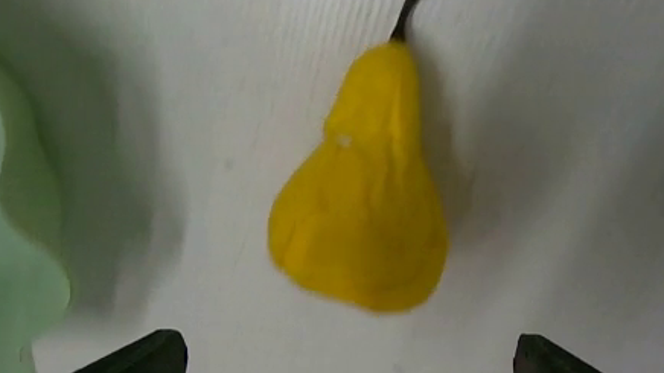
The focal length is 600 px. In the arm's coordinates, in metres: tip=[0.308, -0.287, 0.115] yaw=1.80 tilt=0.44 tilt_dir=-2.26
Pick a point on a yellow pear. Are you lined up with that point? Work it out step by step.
Yellow pear: pixel (357, 227)
Spot straight below the gripper: (388, 260)
Gap right in the picture: about -0.010 m
Gap up in the picture: about 0.010 m
Picture right, in the arm's axes = (cos(yaw), sin(yaw)) = (cos(1.80), sin(1.80)) = (-0.227, 0.974)
Picture up, in the arm's axes = (-sin(yaw), cos(yaw)) = (-0.974, -0.227)
Move = gap right * picture right + gap up * picture up = -0.010 * (-0.227, 0.974) + 0.010 * (-0.974, -0.227) = (-0.007, -0.012) m
Goal = tip + move = (0.308, -0.287) + (-0.007, -0.012) = (0.301, -0.299) m
Distance to move = sqrt((-0.007)^2 + (-0.012)^2) = 0.014 m
Lined up (within 0.02 m)? 0.014 < 0.02, so yes
